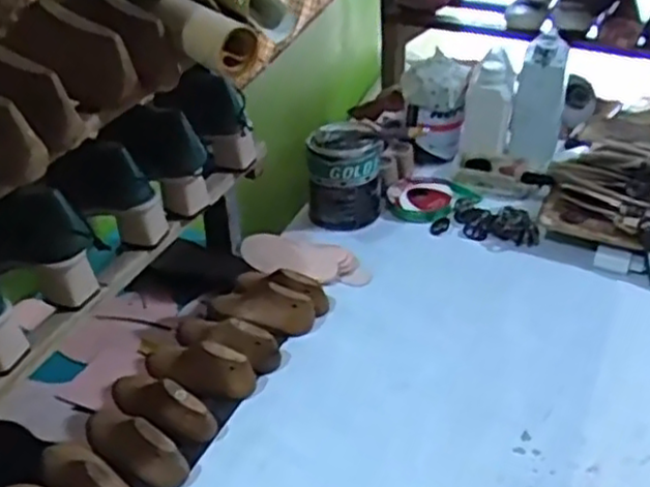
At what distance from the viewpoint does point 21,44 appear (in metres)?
0.739

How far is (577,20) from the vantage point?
4.551 feet

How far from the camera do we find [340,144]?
1045mm

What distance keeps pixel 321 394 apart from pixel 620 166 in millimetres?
552

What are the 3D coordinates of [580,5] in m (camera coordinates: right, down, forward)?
(0.460, -0.428, 1.358)

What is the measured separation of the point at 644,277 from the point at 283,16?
57.2 cm

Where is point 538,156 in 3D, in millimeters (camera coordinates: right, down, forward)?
(355, -144, 1243)

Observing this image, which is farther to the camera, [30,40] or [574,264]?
[574,264]

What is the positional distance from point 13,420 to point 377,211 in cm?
58.3

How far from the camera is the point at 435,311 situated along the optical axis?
3.196 ft

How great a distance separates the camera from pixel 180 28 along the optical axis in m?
0.761

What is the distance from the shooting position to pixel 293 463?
0.763 meters

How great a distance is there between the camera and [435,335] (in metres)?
0.942

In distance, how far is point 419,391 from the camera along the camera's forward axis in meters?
0.861

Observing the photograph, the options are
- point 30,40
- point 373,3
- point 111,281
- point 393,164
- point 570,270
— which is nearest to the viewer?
point 30,40

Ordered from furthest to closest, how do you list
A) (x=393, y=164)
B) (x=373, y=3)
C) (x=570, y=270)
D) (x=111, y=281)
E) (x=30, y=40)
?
(x=373, y=3)
(x=393, y=164)
(x=570, y=270)
(x=111, y=281)
(x=30, y=40)

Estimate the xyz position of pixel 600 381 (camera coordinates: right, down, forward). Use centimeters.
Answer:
(31.6, 15.8, 84.8)

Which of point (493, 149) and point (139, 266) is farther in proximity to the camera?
point (493, 149)

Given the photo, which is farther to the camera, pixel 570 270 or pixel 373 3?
pixel 373 3

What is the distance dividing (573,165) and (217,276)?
21.75 inches

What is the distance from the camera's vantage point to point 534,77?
3.753 feet

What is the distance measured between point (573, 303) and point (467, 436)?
0.263m

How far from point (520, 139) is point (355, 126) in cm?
32.1
